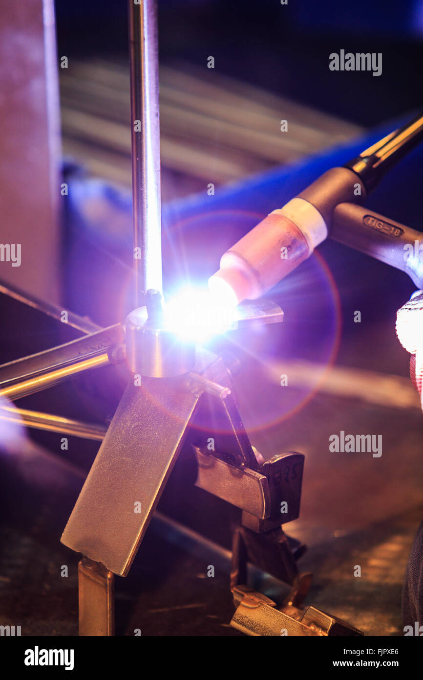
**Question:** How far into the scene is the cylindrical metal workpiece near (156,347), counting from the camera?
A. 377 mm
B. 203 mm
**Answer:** A

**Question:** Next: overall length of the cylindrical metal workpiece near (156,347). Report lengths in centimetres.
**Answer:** 3.0 cm

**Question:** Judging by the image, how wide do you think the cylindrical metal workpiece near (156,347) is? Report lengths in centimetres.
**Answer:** 2.1 cm

